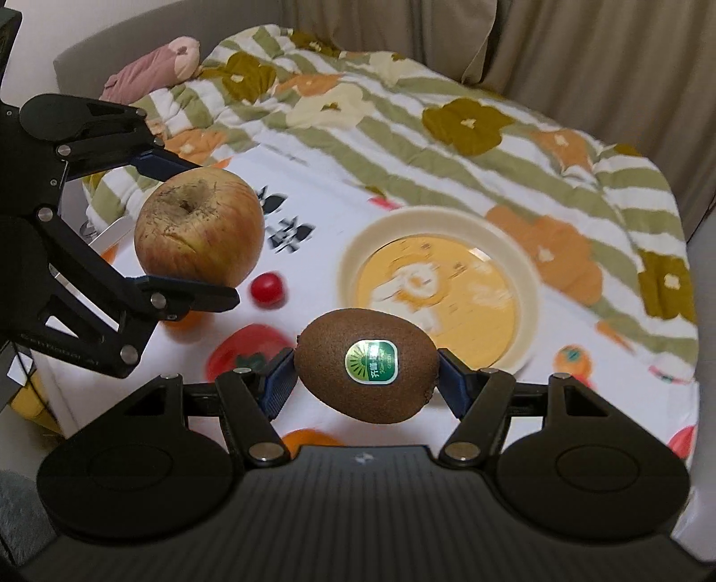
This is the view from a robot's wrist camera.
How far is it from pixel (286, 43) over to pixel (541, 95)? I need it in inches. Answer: Best guess: 40.7 inches.
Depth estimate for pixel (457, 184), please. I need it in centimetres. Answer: Close to 70.3 centimetres.
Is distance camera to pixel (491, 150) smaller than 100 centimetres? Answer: yes
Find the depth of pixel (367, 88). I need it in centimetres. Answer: Looks like 94.8 centimetres.
